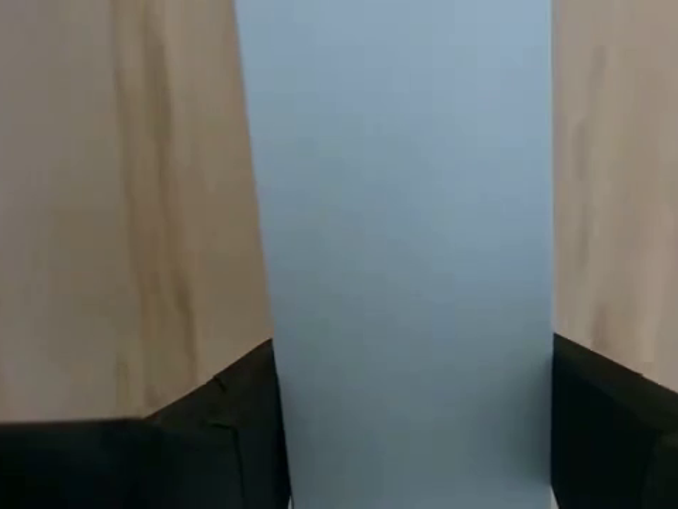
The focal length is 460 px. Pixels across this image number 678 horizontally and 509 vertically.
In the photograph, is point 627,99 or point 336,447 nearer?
point 336,447

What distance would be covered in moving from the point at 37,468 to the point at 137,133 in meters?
0.10

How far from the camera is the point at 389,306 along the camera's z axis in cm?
7.6

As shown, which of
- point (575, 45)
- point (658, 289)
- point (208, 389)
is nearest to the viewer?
point (208, 389)

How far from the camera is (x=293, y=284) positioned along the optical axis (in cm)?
7.6

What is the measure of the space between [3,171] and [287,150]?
84mm

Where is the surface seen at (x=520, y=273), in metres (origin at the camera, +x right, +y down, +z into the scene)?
(0.031, 0.003, 0.076)

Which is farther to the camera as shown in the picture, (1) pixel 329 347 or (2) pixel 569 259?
(2) pixel 569 259

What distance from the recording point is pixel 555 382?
81 millimetres

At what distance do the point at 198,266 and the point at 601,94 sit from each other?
0.14m

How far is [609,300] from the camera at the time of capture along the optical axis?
17.0 centimetres

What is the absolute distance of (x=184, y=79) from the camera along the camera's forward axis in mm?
120

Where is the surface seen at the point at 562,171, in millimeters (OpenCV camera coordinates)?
(77, -28, 152)

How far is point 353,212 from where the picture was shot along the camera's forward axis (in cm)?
7.5

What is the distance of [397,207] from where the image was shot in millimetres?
75

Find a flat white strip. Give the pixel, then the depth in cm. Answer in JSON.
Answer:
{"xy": [406, 212], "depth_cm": 7.5}

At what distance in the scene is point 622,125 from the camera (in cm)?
15.4
